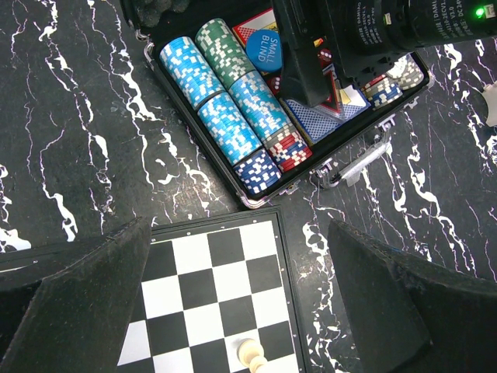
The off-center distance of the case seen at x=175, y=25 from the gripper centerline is 0.07 m to the left.
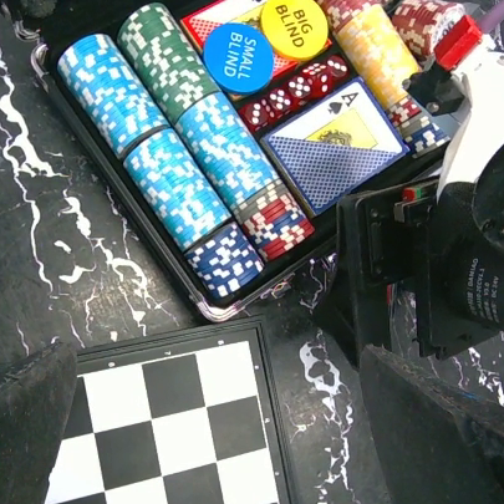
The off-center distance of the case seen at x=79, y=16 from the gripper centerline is 0.09 m to the left.
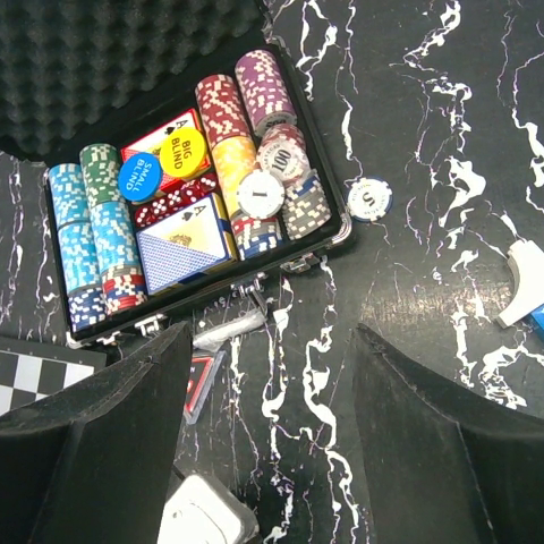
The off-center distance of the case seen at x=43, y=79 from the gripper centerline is 0.21 m to the left.
